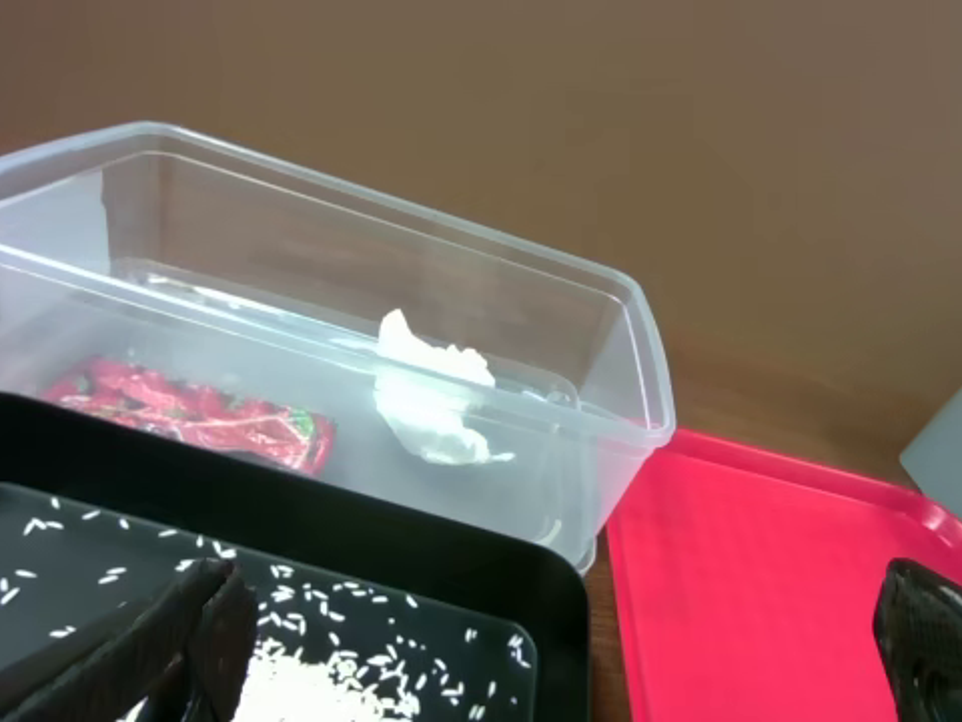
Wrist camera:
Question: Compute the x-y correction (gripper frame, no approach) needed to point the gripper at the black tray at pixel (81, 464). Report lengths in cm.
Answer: 20.1 centimeters to the left, 8.3 centimeters down

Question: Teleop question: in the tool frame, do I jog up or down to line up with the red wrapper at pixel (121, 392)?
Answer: Down

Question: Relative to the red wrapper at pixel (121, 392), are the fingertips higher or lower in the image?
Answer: Lower

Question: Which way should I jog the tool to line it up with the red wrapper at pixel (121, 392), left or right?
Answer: Left

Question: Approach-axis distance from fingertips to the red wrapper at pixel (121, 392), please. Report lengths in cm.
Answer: 19.0 centimeters

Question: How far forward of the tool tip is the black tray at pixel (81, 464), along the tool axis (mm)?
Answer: 150 millimeters

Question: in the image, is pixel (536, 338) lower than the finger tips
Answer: No

